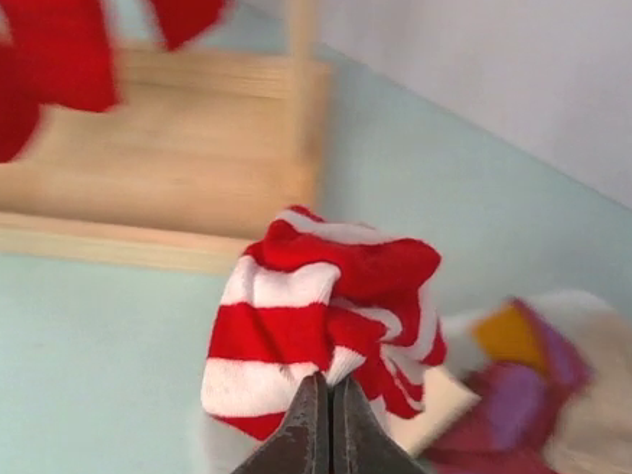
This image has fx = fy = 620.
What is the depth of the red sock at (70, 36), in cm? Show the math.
Physical span ≈ 6.0 cm
Edge pixels: (14, 47), (105, 30)
Span in the image = sqrt((105 - 14)^2 + (47 - 30)^2) = 93 px
Depth = focal length * physical span / span in the image = 620 * 6.0 / 93 = 40.0 cm
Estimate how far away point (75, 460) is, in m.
0.523
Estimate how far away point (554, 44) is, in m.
0.565
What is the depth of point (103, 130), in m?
0.648
